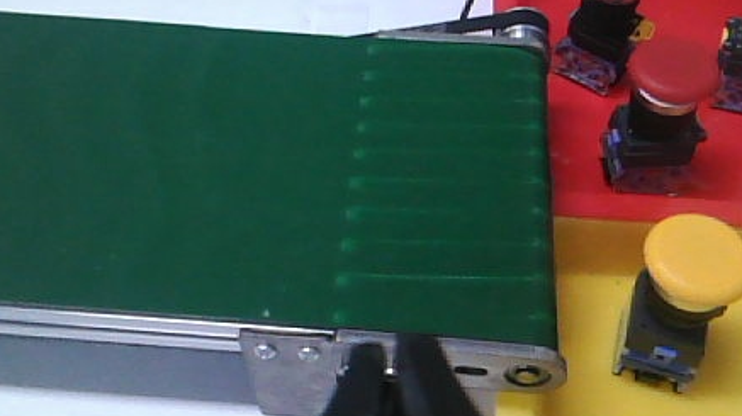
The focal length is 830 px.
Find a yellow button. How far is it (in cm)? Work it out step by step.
Position in the image: (700, 264)
Edges: (676, 215), (721, 305)
Apparent size = sqrt((721 - 676)**2 + (305 - 215)**2) = 101 px
Real size ~ 3.6 cm
Depth = focal length * real size / apparent size = 830 * 3.6 / 101 = 29.6 cm
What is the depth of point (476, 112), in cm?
35.5
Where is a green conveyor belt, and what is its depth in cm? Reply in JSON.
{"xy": [92, 163], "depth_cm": 33.6}
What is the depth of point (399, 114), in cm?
35.4
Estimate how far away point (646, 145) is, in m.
0.380
